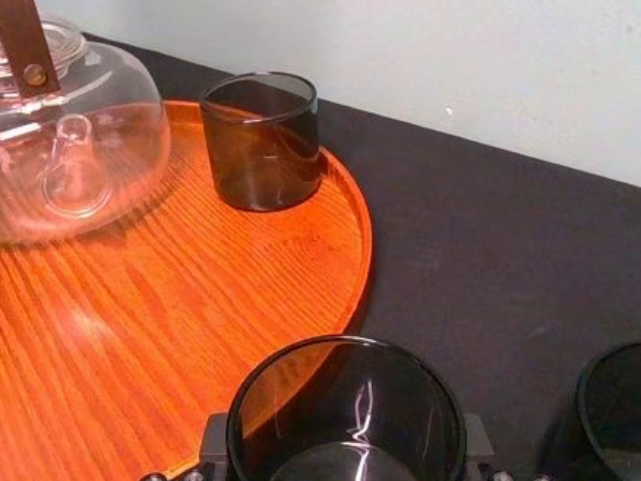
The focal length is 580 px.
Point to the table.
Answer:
(511, 253)

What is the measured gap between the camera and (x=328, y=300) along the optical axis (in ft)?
0.909

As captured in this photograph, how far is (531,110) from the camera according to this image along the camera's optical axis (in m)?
0.382

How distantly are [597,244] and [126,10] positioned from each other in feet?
1.679

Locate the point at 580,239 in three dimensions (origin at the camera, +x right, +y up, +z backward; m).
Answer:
(0.141, 0.001, -0.312)

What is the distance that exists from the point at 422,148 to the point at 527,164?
2.78 inches

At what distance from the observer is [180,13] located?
54.9cm

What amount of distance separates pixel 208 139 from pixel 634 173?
26.4cm

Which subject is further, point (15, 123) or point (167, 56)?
point (167, 56)

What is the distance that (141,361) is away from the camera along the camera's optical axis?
0.251 metres

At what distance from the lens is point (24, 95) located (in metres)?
0.274

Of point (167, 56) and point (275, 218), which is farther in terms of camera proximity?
point (167, 56)

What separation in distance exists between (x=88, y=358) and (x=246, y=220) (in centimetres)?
12.0

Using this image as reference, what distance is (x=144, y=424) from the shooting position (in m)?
0.224

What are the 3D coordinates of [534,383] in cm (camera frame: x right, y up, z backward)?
(8.8, -5.9, -23.4)

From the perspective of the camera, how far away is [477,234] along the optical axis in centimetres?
31.9

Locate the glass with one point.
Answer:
(346, 405)

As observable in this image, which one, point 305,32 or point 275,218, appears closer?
point 275,218

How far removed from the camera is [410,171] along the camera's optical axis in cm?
37.5
